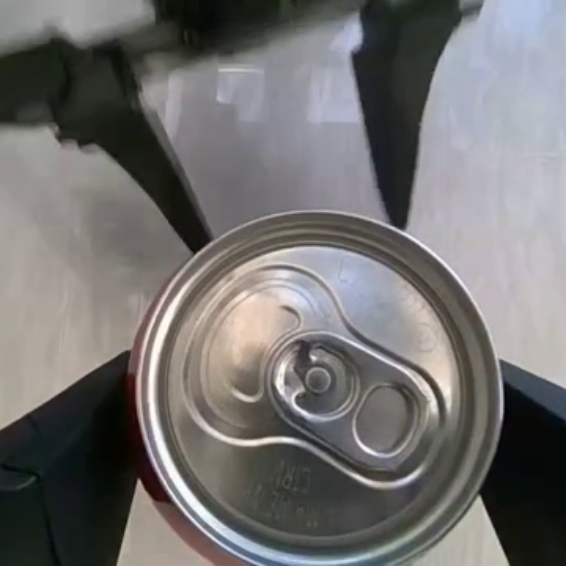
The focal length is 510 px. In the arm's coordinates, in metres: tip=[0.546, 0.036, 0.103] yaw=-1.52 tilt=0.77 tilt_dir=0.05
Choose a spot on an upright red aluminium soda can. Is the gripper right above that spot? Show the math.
Upright red aluminium soda can: pixel (315, 385)
Going straight down, the gripper lands at: (302, 370)
Offset right in the image ~ 0.001 m
Offset up in the image ~ -0.006 m
Image right, in the arm's axes = (cos(yaw), sin(yaw)) = (cos(-1.52), sin(-1.52)) = (0.051, -0.999)
Image up, in the arm's axes = (-sin(yaw), cos(yaw)) = (0.999, 0.051)
Move = offset right * image right + offset up * image up = 0.001 * (0.051, -0.999) + (-0.006) * (0.999, 0.051) = (-0.006, -0.001) m
Target = tip + move = (0.546, 0.036) + (-0.006, -0.001) = (0.540, 0.035) m
Distance to move = sqrt((-0.006)**2 + (-0.001)**2) = 0.006 m
Lined up (within 0.02 m)? 0.006 < 0.02, so yes
